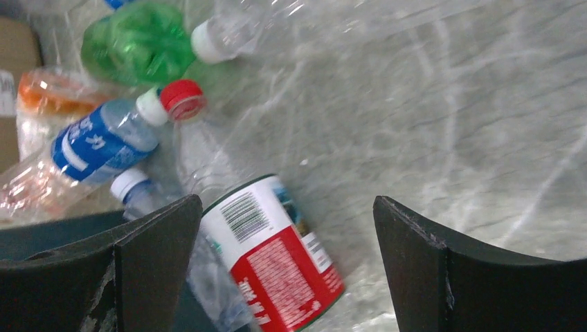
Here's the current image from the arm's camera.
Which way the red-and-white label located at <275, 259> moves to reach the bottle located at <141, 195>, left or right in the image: left.
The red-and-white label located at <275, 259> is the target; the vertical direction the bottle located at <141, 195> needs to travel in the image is down.
